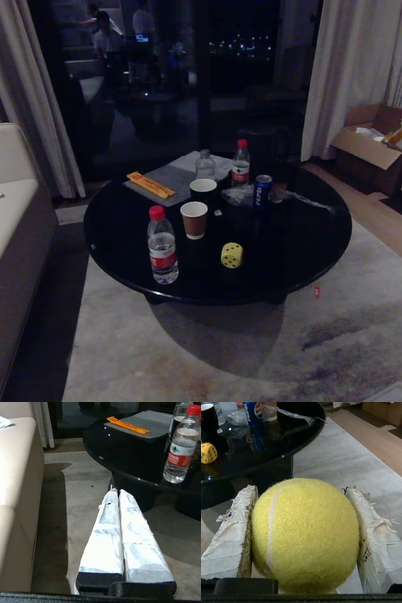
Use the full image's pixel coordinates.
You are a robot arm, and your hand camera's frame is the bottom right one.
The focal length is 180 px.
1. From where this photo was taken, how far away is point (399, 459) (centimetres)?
approximately 130.0 cm
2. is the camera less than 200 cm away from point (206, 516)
yes
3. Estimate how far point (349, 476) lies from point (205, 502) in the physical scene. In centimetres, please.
approximately 88.5 cm
